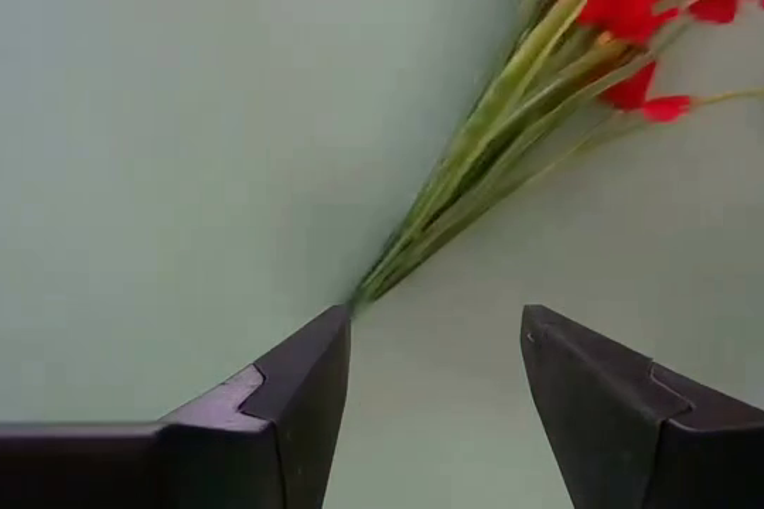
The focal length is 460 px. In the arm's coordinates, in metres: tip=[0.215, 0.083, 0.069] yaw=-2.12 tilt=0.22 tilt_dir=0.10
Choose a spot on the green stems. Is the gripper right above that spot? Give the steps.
Green stems: pixel (449, 212)
Spot straight below the gripper: (456, 262)
Offset right in the picture ≈ -0.002 m
Offset up in the picture ≈ 0.021 m
Picture right, in the arm's axes = (cos(yaw), sin(yaw)) = (cos(-2.12), sin(-2.12)) = (-0.522, -0.853)
Picture up, in the arm's axes = (-sin(yaw), cos(yaw)) = (0.853, -0.522)
Move = offset right × picture right + offset up × picture up = -0.002 × (-0.522, -0.853) + 0.021 × (0.853, -0.522) = (0.019, -0.009) m
Goal = tip + move = (0.215, 0.083) + (0.019, -0.009) = (0.234, 0.074) m
Length of the move = √(0.019² + (-0.009)²) = 0.021 m
Lined up (within 0.02 m)? 0.021 ≥ 0.02, so no
